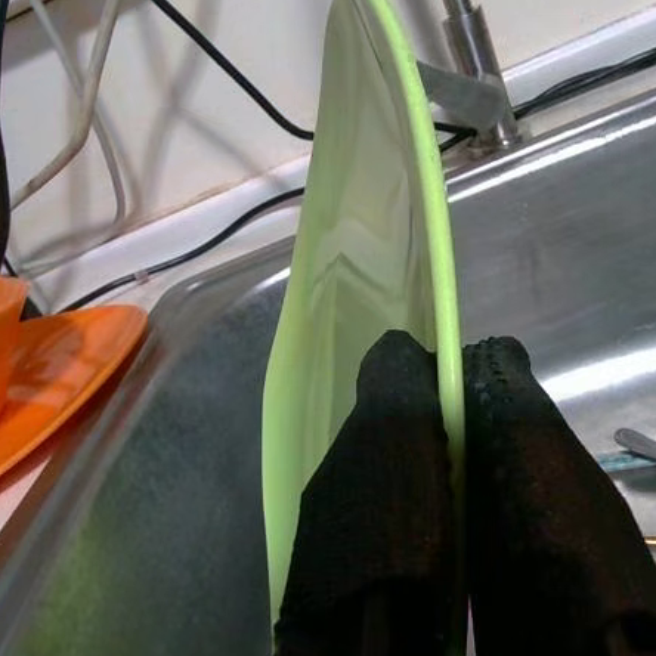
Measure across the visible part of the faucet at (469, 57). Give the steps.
Real size ≈ 2.5 cm
Edges: (456, 61), (494, 51)
Size in pixels = √((494 − 456)² + (61 − 51)²) = 39 px
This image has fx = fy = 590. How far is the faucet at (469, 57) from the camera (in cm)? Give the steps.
Distance = focal length × real size / size in pixels = 590 × 2.5 / 39 = 37.8 cm
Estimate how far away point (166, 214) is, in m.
0.478
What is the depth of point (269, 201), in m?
0.458
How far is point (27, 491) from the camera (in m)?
0.266
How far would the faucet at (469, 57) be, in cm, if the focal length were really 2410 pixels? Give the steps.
Distance = focal length × real size / size in pixels = 2410 × 2.5 / 39 = 154.5 cm
